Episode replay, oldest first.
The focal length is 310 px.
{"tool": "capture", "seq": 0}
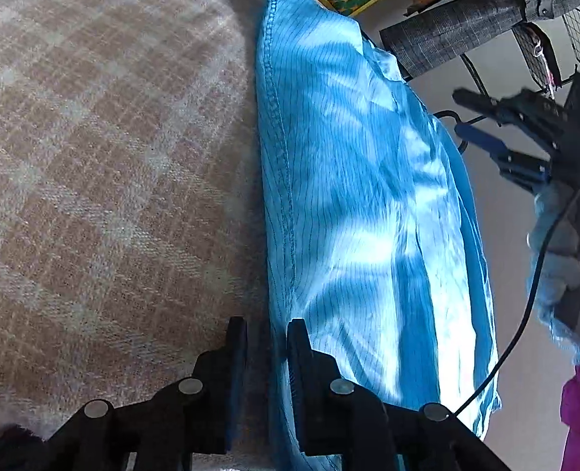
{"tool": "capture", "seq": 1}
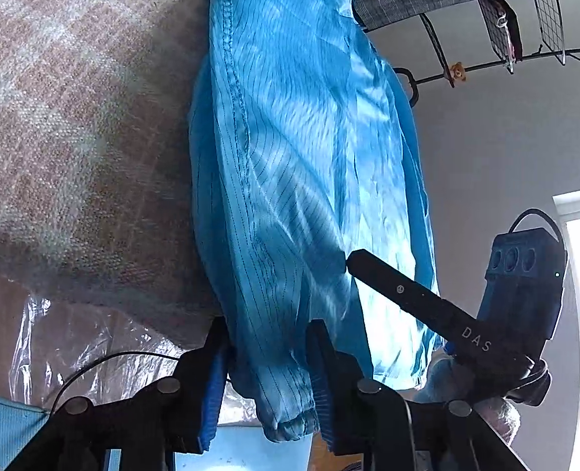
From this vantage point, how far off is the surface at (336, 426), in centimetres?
6.7 cm.
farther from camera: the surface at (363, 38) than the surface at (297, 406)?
Yep.
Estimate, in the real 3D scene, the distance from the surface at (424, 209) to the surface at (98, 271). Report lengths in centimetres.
58.4 cm.
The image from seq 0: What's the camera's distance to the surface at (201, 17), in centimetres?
20.0 cm.
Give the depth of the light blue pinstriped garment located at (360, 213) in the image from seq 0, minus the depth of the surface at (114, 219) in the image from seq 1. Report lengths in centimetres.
12.0 cm.
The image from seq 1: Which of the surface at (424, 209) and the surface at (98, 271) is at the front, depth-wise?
The surface at (98, 271).
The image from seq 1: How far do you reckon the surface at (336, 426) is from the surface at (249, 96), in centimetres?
16.1 cm.
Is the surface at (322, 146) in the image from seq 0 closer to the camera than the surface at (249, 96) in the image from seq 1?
Nope.
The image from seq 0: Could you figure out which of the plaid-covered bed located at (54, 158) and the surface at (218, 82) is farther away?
The surface at (218, 82).
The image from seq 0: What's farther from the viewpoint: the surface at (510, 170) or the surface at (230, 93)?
The surface at (510, 170).
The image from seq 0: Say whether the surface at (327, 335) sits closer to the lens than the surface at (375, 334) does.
Yep.
